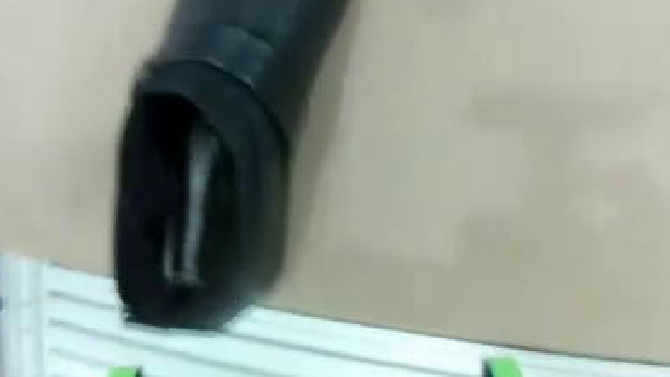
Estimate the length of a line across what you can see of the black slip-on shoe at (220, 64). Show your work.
True size ≈ 6.9 cm
Opposite edges: (161, 49), (311, 88)
Size in pixels = √((311 − 161)² + (88 − 49)²) = 155 px
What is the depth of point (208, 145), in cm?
24.8
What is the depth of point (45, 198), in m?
0.388
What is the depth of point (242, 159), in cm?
24.4
